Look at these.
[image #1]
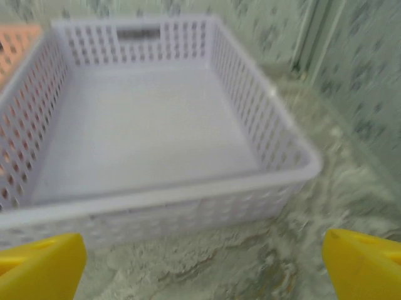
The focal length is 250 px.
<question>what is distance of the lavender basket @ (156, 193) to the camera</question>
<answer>15.2cm</answer>
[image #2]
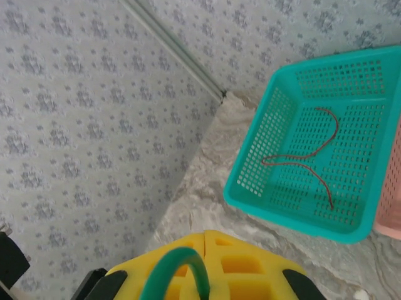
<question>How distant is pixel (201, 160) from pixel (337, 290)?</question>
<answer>47.9cm</answer>
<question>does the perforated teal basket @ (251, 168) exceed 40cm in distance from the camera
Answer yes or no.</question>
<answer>yes</answer>
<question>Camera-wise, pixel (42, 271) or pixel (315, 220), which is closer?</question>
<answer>pixel (315, 220)</answer>
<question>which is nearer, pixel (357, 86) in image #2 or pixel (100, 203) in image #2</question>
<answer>pixel (357, 86) in image #2</answer>
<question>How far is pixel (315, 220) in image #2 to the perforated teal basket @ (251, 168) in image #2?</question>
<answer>16.1cm</answer>
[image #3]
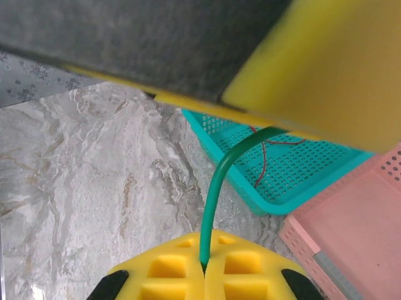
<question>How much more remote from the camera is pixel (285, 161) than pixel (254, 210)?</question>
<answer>8.9cm</answer>
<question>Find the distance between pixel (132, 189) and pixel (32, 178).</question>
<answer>18.7cm</answer>
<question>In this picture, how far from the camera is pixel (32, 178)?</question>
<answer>44.5cm</answer>
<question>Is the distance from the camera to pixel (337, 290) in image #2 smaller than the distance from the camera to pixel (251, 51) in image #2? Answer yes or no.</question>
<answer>yes</answer>
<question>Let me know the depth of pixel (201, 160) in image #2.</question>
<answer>76.8cm</answer>
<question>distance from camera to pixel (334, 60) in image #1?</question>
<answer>43.3cm</answer>
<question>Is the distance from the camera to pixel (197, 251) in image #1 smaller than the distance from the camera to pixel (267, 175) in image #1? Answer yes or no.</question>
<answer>no</answer>
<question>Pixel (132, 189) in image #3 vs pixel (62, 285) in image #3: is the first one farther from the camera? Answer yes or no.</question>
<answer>yes</answer>
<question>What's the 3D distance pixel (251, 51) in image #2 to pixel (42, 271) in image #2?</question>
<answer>78.1cm</answer>
